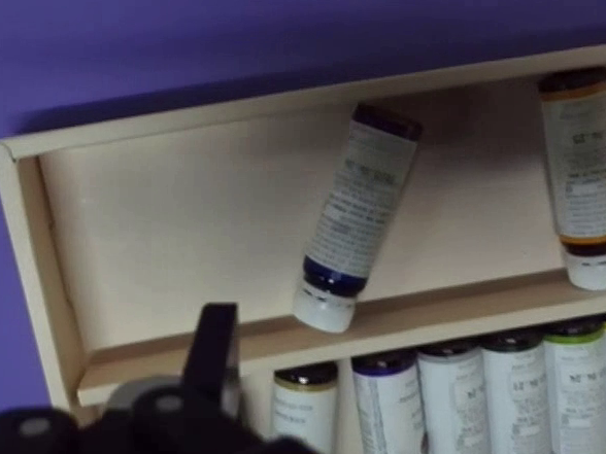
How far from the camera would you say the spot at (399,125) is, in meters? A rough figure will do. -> It's about 0.26 meters away.
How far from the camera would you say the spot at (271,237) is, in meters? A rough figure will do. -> It's about 0.28 meters away.
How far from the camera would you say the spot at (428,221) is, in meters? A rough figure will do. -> It's about 0.29 meters away.
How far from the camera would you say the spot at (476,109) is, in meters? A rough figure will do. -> It's about 0.28 meters away.
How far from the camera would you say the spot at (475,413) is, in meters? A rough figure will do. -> It's about 0.28 meters away.
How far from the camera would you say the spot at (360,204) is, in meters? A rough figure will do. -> It's about 0.26 meters away.
